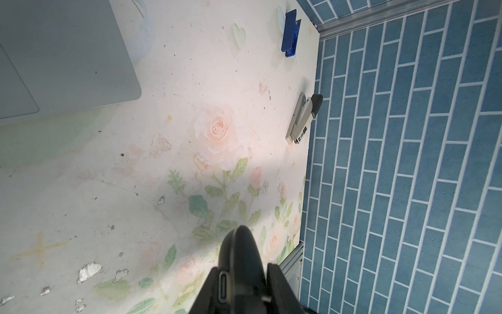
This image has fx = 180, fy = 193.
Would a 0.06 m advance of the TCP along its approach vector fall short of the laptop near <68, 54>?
yes

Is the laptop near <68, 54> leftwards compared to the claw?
yes

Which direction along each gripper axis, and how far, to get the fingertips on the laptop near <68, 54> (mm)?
It's 155 mm left, 102 mm up and 117 mm forward in the gripper's frame.

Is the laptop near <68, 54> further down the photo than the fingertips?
No.

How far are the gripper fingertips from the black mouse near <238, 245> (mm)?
Around 17 mm to the black mouse near <238, 245>.

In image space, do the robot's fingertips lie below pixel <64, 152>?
Yes.

